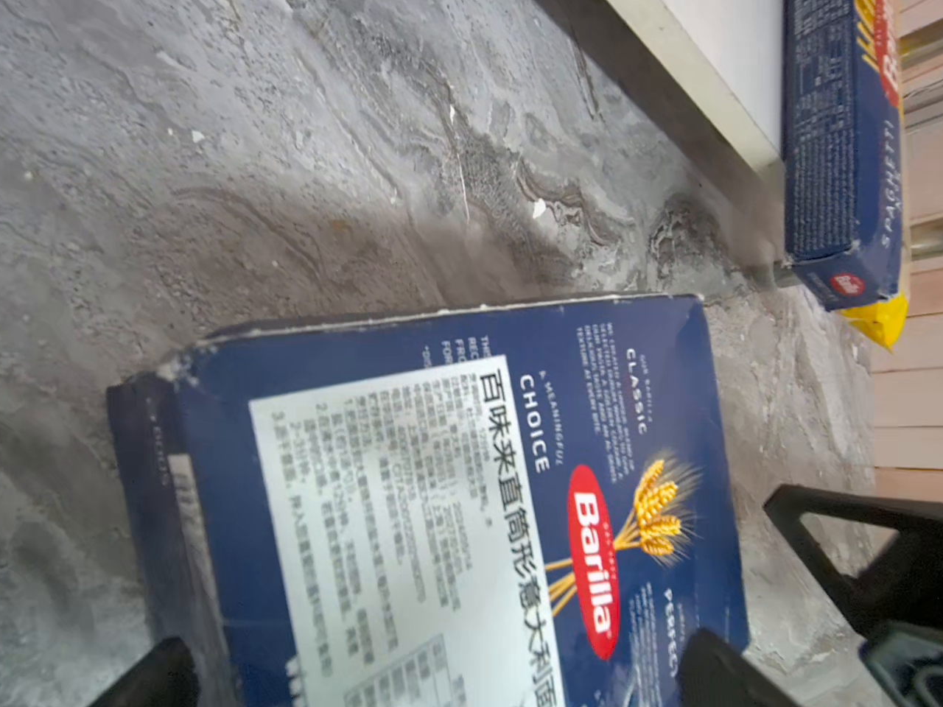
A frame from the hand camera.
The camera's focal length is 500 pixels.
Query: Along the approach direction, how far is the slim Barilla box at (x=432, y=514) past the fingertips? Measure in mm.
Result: 21 mm.
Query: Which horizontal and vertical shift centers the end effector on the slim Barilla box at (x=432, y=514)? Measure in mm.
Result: Left by 1 mm and up by 14 mm.
